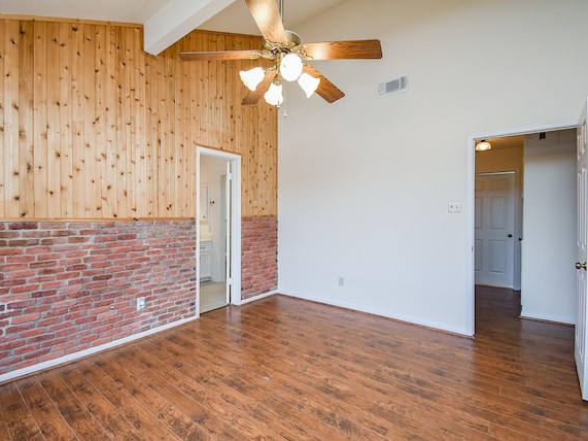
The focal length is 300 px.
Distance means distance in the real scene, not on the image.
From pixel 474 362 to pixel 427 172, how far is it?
199 cm

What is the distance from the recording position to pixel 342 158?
4262 mm

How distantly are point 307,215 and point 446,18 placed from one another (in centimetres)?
291

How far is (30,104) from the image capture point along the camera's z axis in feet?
8.14

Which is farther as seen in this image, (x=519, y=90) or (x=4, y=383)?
(x=519, y=90)

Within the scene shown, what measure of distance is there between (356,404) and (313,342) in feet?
3.40

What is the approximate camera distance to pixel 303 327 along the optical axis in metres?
3.57

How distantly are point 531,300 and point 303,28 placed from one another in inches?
196

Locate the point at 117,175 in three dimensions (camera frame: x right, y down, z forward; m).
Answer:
(-1.80, -0.46, 3.02)

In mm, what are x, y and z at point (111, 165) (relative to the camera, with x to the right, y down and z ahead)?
(-1840, -554, 2972)

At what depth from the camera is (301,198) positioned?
15.5ft

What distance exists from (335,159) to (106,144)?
2.82 m

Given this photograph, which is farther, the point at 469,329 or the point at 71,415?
the point at 469,329

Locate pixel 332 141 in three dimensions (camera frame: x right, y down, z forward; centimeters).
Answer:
(54, -113, 436)

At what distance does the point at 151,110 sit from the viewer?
3281 mm

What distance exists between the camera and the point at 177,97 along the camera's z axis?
354 centimetres

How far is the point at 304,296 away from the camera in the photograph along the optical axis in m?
4.72

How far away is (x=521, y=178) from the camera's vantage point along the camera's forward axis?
5.53 metres

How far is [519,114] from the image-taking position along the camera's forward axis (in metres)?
3.05

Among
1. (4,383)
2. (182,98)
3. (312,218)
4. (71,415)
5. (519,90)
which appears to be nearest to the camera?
(71,415)

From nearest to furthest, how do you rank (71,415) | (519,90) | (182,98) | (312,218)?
(71,415)
(519,90)
(182,98)
(312,218)

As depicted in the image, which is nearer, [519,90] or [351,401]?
[351,401]

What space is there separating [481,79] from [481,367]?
2807 mm
